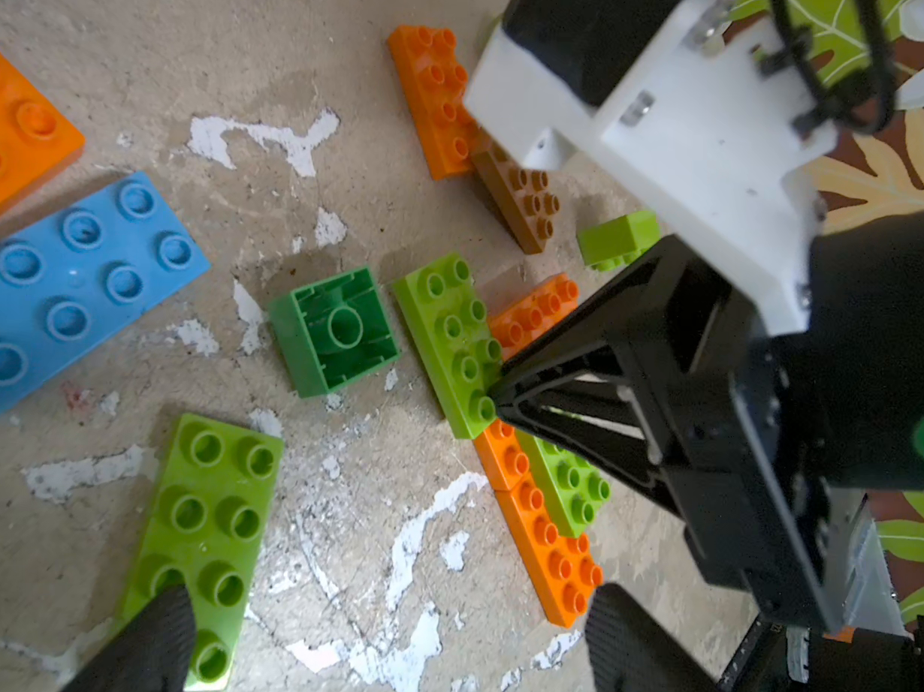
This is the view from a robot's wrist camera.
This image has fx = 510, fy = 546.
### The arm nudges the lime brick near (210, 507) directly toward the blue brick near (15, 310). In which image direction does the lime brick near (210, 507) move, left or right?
left

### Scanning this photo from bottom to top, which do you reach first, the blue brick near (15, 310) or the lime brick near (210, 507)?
the lime brick

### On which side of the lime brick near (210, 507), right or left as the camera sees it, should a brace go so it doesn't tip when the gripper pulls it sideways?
right

